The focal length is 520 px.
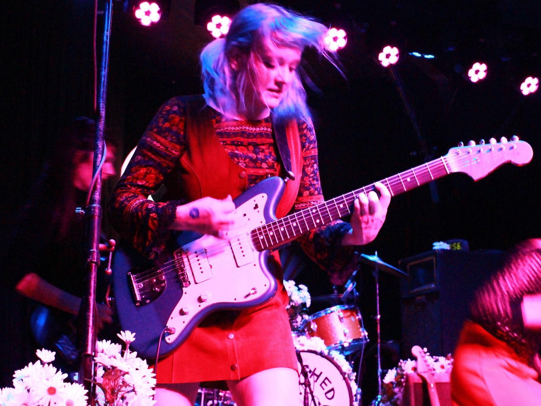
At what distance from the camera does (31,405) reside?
4.08ft

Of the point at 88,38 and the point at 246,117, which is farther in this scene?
the point at 88,38

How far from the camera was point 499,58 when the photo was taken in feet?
20.9

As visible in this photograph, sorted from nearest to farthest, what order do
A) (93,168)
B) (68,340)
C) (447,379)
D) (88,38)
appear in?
(93,168) < (68,340) < (447,379) < (88,38)

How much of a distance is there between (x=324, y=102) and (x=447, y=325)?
399 centimetres

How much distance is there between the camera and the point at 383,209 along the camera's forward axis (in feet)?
6.24

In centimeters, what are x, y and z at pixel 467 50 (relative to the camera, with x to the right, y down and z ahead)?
(235, -182, 617)

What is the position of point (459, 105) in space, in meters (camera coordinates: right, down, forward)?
(2.72, -1.40, 7.44)

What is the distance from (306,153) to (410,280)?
456 cm

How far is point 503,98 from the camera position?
285 inches

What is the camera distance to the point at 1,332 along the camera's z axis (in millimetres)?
4354

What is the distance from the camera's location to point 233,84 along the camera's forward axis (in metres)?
2.01

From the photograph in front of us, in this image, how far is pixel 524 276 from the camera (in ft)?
6.14

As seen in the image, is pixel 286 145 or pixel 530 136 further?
pixel 530 136

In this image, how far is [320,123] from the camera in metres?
7.88

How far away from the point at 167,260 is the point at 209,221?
0.25m

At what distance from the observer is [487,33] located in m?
6.29

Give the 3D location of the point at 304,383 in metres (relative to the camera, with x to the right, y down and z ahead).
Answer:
(0.25, 1.32, 3.82)

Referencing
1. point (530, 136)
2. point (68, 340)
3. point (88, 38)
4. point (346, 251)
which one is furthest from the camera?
point (530, 136)

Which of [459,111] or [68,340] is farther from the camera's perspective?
[459,111]

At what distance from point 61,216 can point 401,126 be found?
19.4 ft

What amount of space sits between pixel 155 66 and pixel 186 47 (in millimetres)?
555

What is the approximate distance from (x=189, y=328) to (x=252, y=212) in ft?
1.51
